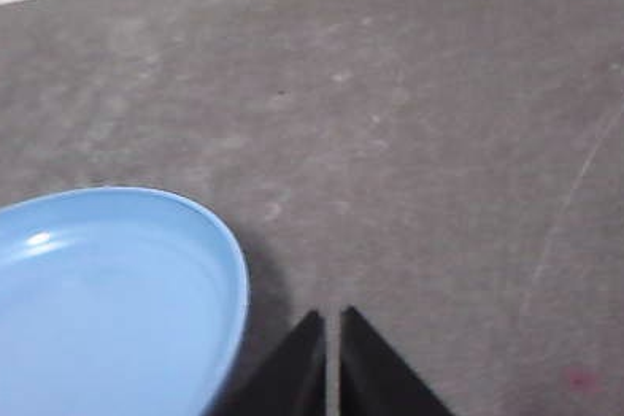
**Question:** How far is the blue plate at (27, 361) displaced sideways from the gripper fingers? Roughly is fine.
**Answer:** Left 126 mm.

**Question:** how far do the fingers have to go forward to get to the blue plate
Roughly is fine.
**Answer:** 146 mm.

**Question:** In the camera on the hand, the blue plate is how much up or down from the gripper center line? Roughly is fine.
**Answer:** Down 115 mm.

